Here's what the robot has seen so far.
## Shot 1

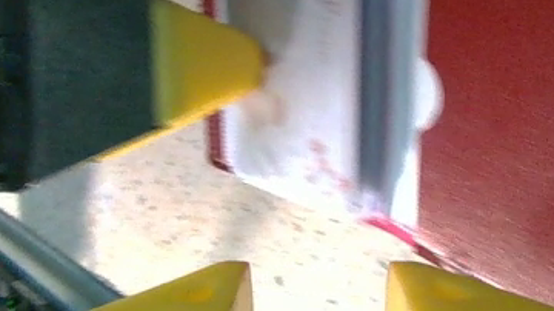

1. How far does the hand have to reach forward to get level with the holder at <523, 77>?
65 mm
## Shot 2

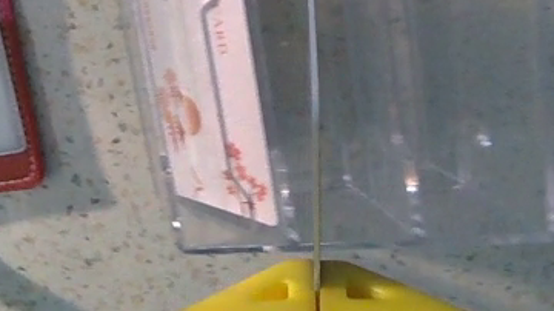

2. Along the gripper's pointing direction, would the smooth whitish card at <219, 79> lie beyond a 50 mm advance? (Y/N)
Y
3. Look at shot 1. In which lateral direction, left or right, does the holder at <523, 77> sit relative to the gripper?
Right
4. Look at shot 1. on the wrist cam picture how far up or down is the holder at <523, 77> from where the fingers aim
Up by 4 mm
